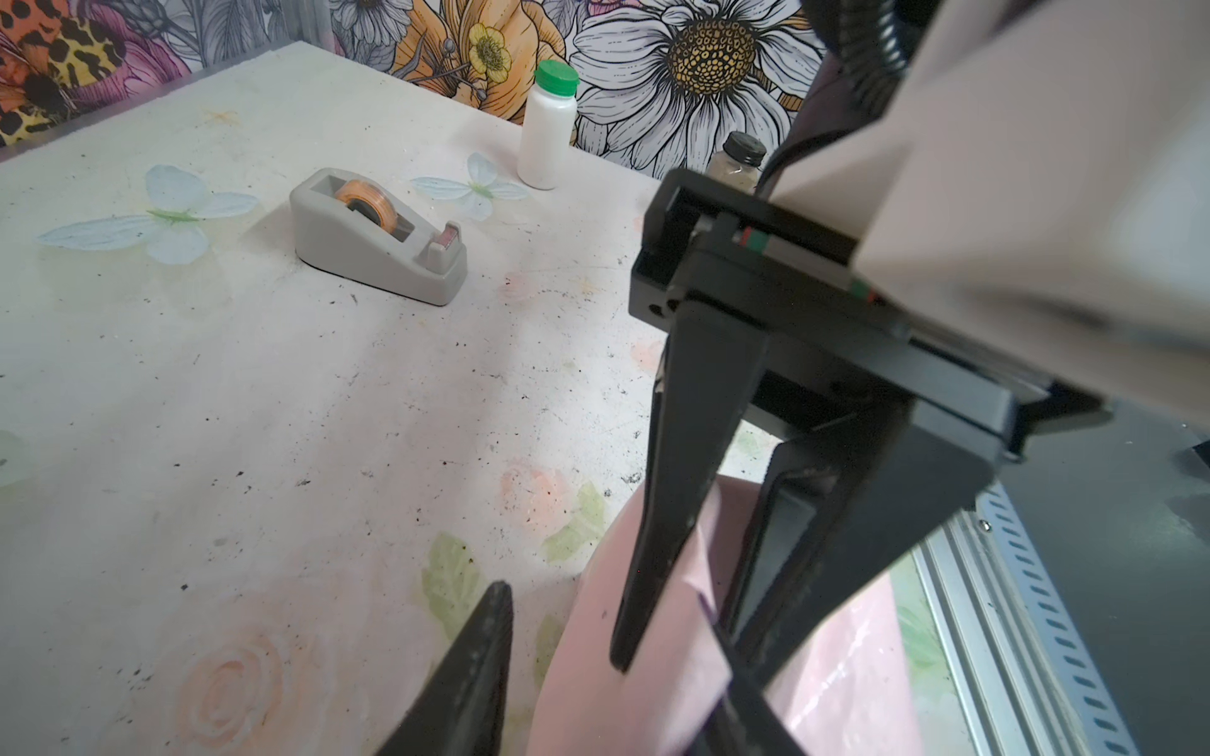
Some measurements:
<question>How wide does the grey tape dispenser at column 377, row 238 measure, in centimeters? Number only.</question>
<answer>6.5</answer>
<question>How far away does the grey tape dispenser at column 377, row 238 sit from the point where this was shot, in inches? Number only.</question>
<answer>11.9</answer>
